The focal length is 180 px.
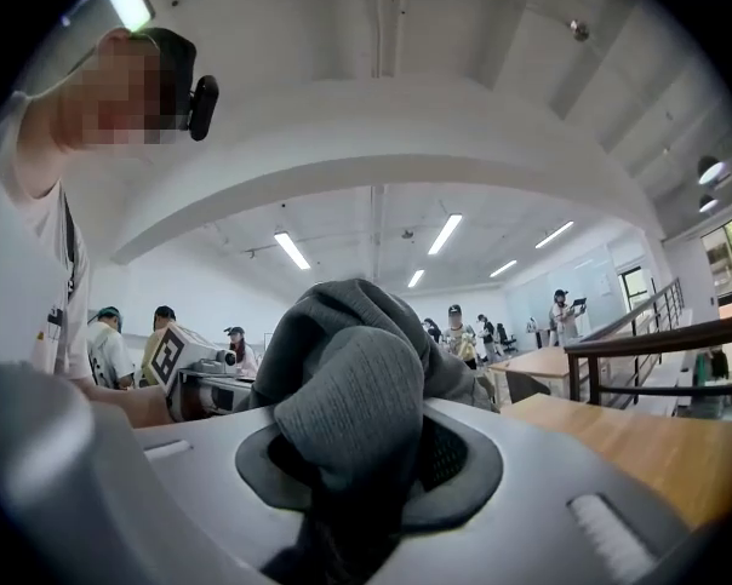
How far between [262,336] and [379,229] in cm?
355.8

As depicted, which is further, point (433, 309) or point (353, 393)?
point (433, 309)

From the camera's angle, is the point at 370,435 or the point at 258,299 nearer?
the point at 370,435

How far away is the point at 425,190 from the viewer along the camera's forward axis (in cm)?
279.2

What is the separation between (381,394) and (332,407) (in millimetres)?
19

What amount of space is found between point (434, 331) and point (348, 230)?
106.10 inches

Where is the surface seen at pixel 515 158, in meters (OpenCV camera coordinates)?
(1.007, -0.930, 0.871)

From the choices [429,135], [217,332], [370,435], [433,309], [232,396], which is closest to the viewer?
[370,435]

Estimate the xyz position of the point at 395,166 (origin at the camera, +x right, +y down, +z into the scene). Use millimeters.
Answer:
(164, -715, 917)

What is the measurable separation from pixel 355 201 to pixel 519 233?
14.925 feet

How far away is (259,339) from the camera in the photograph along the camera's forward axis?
3.804 meters

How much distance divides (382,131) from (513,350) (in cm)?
704.2

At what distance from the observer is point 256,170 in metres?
0.854

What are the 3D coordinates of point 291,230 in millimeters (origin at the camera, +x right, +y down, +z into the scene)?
(-1376, -1147, 3179)

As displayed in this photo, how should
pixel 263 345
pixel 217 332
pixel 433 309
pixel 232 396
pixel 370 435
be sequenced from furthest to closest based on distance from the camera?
pixel 433 309 → pixel 263 345 → pixel 217 332 → pixel 232 396 → pixel 370 435

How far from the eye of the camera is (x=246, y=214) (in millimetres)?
2524

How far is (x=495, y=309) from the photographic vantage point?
5083 mm

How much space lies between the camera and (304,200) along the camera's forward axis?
2594mm

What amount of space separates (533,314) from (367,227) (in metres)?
5.293

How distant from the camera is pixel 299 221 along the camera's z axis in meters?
2.993

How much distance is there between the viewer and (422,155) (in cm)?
85.2

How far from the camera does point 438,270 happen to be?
5.132 metres

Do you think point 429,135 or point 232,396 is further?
point 429,135
